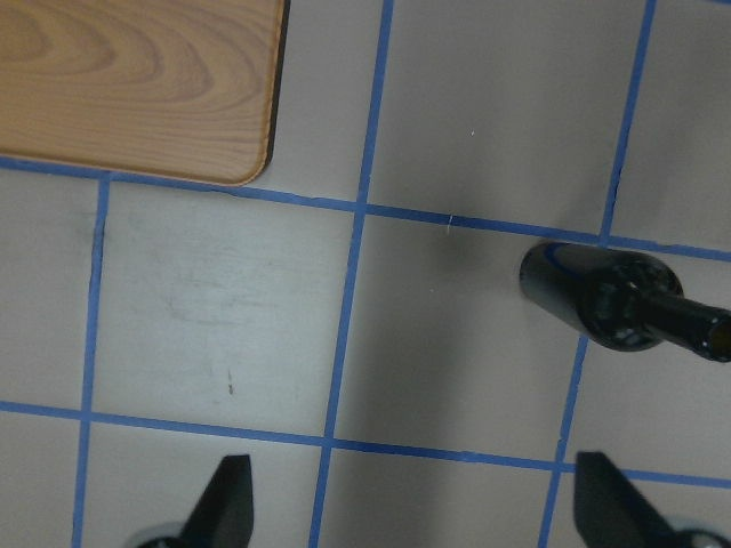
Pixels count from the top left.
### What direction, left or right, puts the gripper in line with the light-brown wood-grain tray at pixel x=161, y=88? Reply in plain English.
Left.

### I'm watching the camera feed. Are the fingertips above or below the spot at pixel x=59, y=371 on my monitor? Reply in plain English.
The fingertips appear below the spot at pixel x=59, y=371 in the image.

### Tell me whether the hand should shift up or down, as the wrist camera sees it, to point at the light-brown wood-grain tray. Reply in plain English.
Shift up, then it points at the light-brown wood-grain tray.

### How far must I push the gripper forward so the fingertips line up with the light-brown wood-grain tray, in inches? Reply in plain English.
About 13.5 inches, forward only.

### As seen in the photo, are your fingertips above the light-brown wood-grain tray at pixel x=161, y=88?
No.

